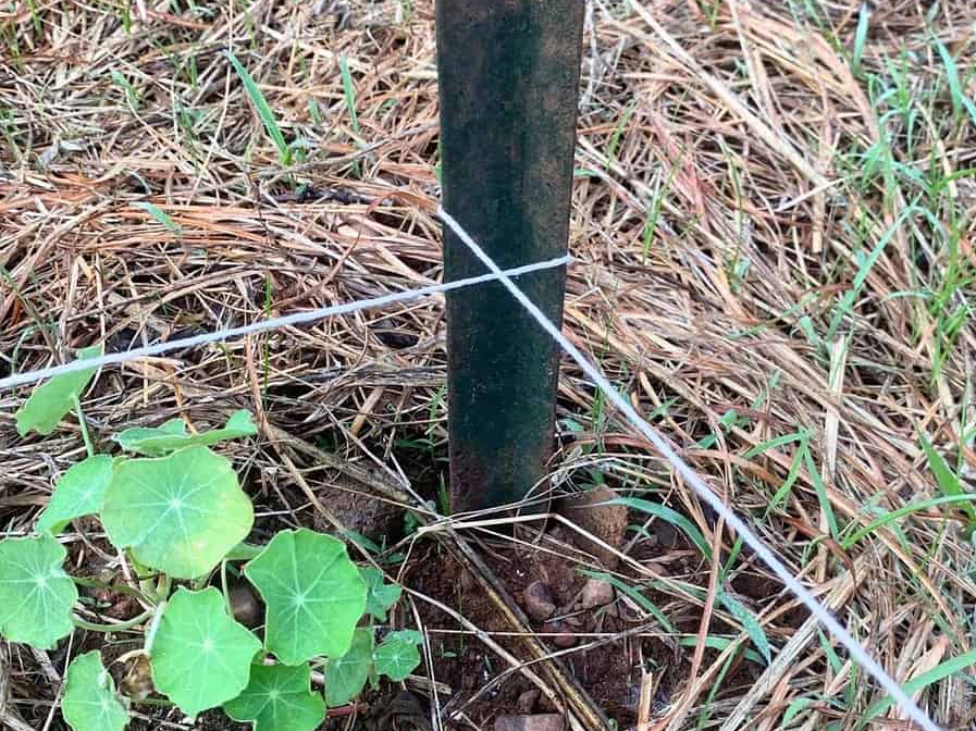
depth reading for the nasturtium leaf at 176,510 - 54.2 cm.
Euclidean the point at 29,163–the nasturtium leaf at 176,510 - 34.9 cm.
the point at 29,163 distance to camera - 80.6 cm.
